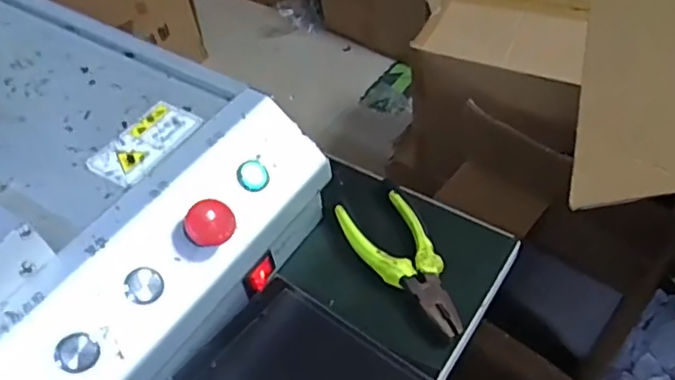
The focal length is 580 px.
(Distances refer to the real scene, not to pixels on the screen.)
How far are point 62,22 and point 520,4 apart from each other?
2.455 ft

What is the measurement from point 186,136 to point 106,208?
0.070 meters

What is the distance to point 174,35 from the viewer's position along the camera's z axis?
5.880 ft

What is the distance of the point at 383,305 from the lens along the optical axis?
42.8 centimetres

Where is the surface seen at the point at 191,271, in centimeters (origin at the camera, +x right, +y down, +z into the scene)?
(-8.7, 5.1, 36.1)

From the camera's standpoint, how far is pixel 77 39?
479 millimetres

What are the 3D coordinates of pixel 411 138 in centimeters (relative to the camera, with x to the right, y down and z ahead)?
(15.4, -10.1, 117.4)

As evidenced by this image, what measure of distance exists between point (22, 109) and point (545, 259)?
0.776m

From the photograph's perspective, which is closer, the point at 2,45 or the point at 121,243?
the point at 121,243

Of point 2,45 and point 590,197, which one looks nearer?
point 590,197

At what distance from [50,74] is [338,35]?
161.3cm

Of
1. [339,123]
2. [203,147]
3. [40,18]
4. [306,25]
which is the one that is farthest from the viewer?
[306,25]

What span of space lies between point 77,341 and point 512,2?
914 mm

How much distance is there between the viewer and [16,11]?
51.3 centimetres

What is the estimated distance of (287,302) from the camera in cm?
41.1

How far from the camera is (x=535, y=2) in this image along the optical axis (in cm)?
97.6

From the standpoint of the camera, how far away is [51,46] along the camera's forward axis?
0.474 m

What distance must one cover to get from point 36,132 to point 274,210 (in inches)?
6.45

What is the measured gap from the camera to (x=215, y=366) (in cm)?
38.5

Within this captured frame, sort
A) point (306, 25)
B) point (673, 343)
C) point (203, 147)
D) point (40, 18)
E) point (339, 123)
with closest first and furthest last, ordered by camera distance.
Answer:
point (203, 147), point (40, 18), point (673, 343), point (339, 123), point (306, 25)

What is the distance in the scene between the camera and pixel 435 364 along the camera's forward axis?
0.391 meters

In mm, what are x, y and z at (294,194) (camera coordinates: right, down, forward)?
(-28, 5, 407)

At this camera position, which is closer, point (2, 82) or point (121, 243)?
point (121, 243)
